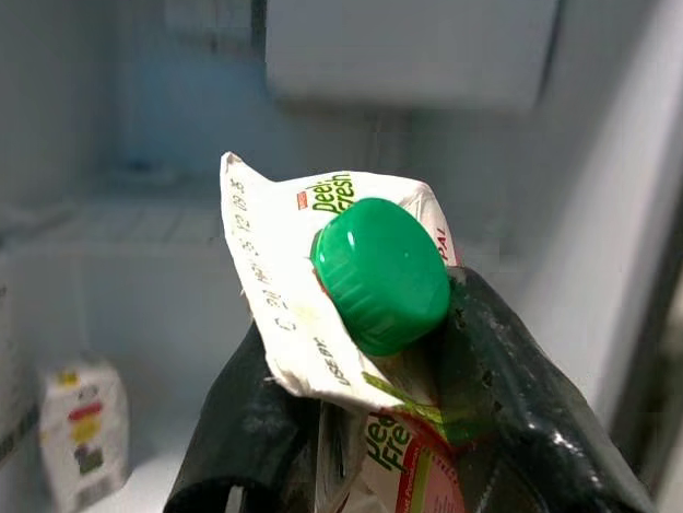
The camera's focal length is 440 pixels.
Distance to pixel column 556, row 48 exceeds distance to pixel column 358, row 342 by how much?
Roughly 20.5 cm farther from the camera.
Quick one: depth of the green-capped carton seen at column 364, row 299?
7.2 cm or so.
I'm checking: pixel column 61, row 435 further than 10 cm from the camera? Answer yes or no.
Yes.
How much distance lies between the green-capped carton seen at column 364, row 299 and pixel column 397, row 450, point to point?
I'd say 3.4 cm.
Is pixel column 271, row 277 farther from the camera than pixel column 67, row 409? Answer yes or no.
No.
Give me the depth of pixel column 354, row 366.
6.6 cm.
